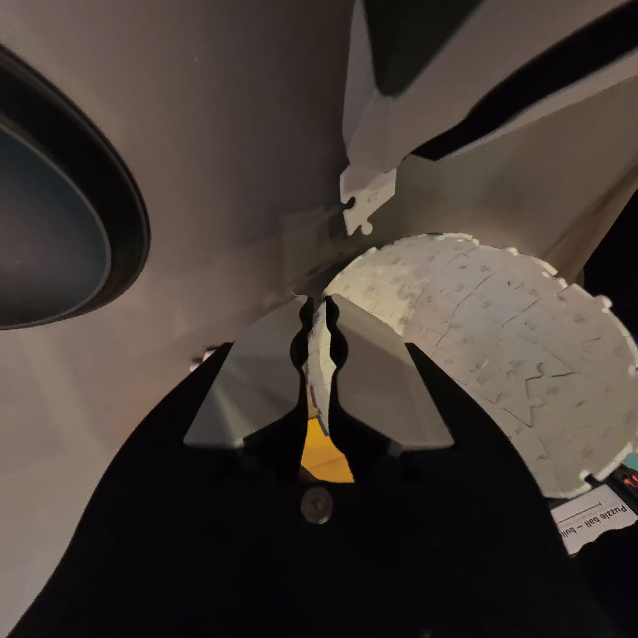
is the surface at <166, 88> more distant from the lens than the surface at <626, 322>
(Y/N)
N.

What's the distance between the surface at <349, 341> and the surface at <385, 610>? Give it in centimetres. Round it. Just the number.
7

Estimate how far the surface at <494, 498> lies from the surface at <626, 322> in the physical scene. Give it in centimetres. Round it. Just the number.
38

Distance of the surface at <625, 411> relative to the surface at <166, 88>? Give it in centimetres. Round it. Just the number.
19

